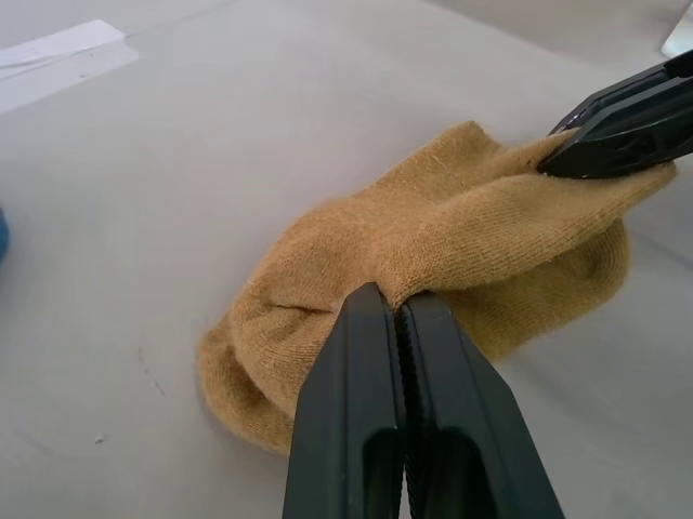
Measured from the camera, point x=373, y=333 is 73 mm away.
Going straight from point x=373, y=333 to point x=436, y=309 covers 14 mm.
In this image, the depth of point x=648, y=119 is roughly 140 mm.
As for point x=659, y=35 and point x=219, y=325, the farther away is point x=659, y=35.
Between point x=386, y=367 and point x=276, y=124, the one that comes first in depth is point x=386, y=367.
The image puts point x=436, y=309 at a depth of 80 mm.
